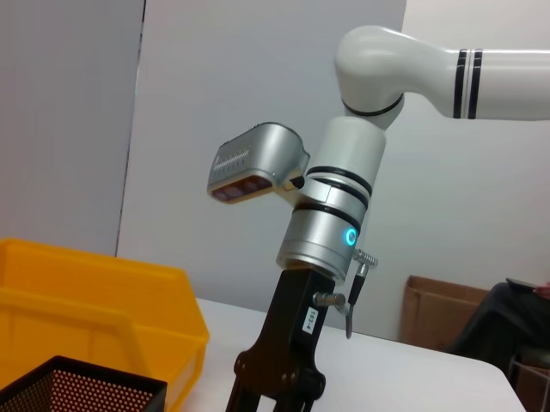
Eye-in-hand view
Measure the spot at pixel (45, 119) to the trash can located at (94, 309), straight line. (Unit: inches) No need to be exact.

13 inches

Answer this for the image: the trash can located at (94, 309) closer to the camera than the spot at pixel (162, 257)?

yes

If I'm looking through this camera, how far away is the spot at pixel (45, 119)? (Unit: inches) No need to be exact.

25 inches

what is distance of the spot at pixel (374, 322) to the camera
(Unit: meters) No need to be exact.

2.94 meters

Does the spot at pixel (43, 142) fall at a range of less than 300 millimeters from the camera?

no

